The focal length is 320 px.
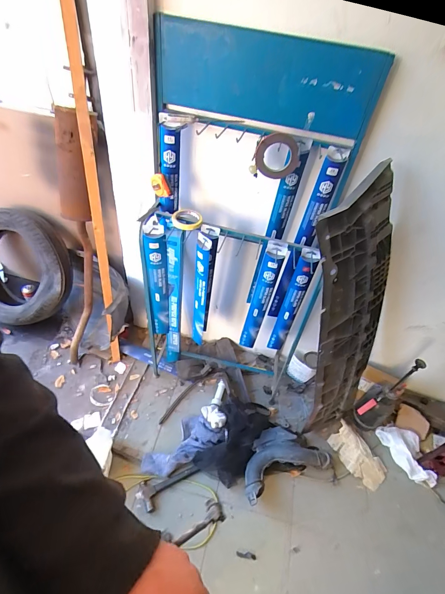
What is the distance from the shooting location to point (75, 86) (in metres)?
1.00

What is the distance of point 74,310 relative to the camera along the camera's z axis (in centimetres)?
178.3

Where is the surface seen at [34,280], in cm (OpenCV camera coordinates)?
(-110.0, -9.4, 186.3)

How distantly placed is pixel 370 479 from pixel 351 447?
133mm

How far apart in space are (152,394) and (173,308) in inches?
19.84

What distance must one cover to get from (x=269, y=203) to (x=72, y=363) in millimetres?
1210

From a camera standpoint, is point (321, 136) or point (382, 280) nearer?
point (321, 136)

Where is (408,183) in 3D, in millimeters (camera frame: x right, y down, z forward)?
(558, -340, 959)

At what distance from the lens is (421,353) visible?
142.2 cm

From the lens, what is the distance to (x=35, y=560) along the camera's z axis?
0.830ft

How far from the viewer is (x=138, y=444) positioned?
4.450 ft

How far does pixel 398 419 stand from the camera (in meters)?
1.50

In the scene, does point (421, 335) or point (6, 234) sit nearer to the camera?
point (421, 335)

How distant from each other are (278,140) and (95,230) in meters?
0.73

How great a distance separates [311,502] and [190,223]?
46.64 inches

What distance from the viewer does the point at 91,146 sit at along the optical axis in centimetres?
104.8

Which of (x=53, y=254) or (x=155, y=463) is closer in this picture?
(x=155, y=463)

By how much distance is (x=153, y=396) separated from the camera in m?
1.50

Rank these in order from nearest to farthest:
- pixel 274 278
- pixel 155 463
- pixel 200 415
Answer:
pixel 274 278 → pixel 155 463 → pixel 200 415

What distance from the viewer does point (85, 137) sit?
1040mm

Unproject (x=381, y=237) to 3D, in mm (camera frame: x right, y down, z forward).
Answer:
(501, -188, 1007)

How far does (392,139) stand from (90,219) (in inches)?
41.89

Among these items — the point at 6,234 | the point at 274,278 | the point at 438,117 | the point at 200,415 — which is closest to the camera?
the point at 438,117
